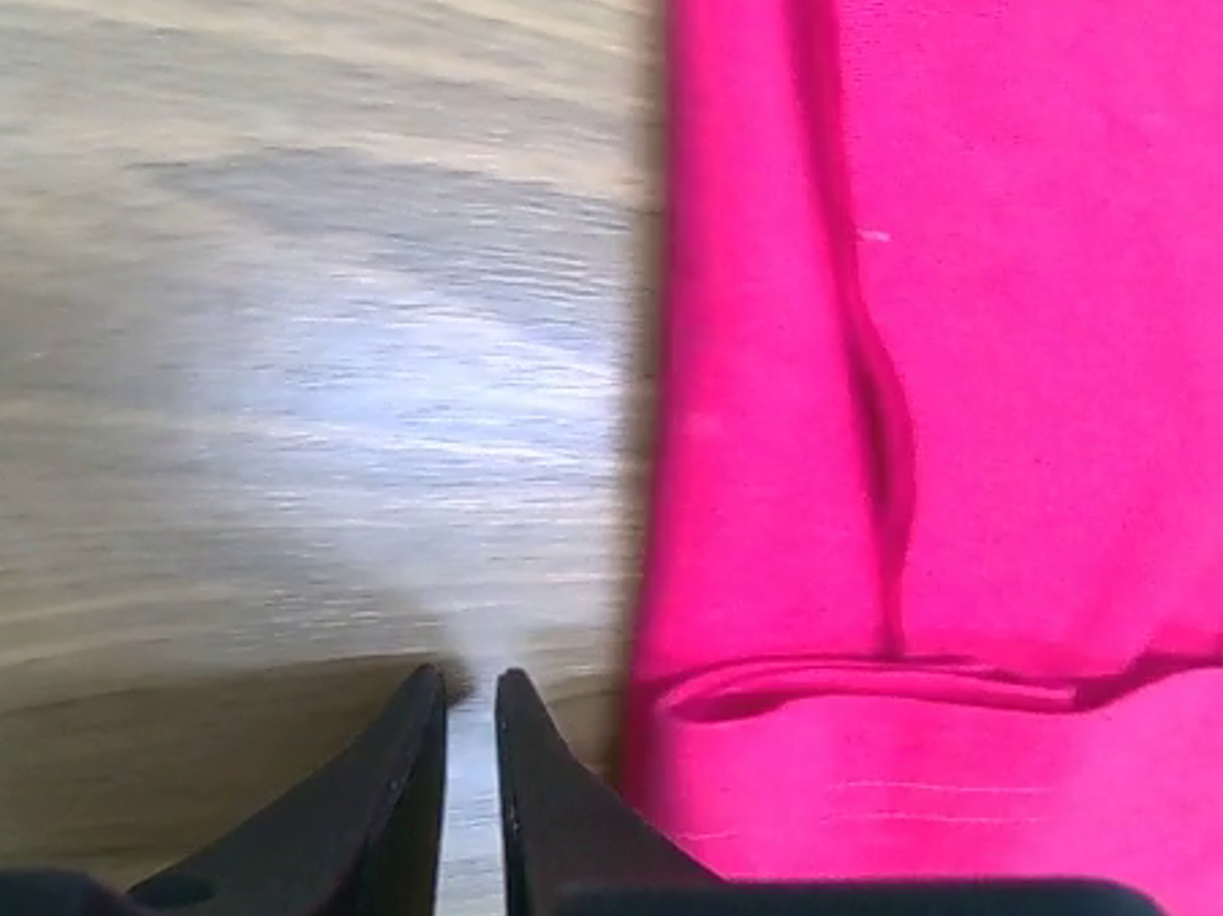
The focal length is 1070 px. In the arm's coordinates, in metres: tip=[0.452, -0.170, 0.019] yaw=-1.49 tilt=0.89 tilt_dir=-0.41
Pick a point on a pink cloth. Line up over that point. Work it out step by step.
Pink cloth: at (1012, 493)
Spot straight below the gripper: (439, 664)
Gap right in the image ≈ 0.117 m
Gap up in the image ≈ 0.021 m
Image right, in the arm's axes = (cos(yaw), sin(yaw)) = (cos(-1.49), sin(-1.49)) = (0.081, -0.997)
Image up, in the arm's axes = (-sin(yaw), cos(yaw)) = (0.997, 0.081)
Move = gap right · image right + gap up · image up = 0.117 · (0.081, -0.997) + 0.021 · (0.997, 0.081) = (0.030, -0.115) m
New position = tip + move = (0.452, -0.170) + (0.030, -0.115) = (0.482, -0.285) m
Distance to move = √(0.030² + (-0.115)²) = 0.119 m
Already lined up (within 0.02 m)? 0.119 ≥ 0.02, so no
